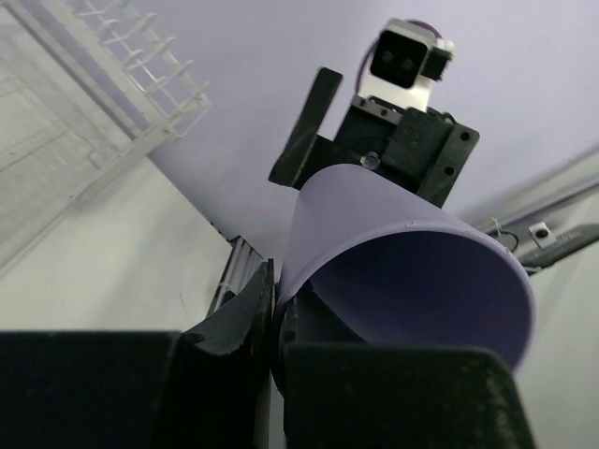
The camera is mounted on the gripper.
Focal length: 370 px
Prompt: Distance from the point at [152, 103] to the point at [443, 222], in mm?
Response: 413 mm.

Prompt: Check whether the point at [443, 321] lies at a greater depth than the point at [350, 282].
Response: No.

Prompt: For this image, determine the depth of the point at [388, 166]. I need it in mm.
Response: 301 mm.

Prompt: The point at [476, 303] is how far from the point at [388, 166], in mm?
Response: 178 mm.

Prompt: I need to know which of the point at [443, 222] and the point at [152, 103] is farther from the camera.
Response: The point at [152, 103].

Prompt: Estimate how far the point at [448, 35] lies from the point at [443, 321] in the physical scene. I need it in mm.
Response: 693 mm.

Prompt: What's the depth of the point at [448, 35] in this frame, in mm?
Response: 678 mm.

